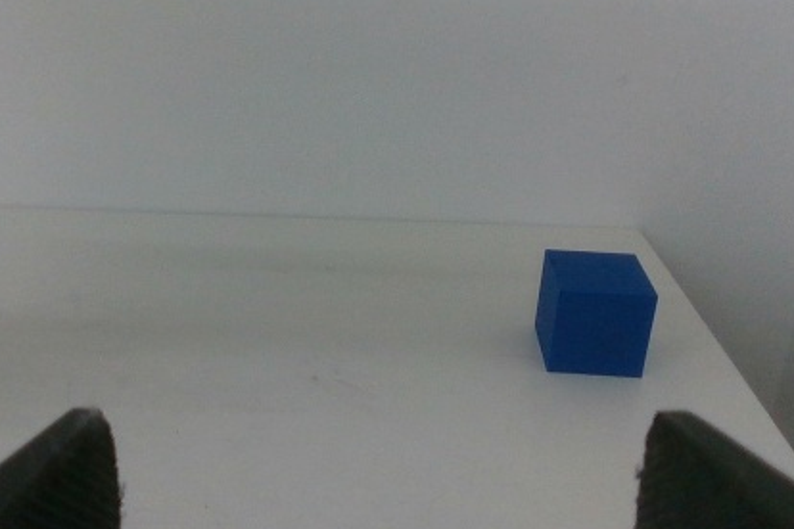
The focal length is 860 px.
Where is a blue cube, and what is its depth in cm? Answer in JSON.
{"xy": [597, 313], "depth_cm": 46.8}
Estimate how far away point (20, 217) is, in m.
0.662
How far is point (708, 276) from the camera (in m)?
0.715
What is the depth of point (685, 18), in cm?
63.0
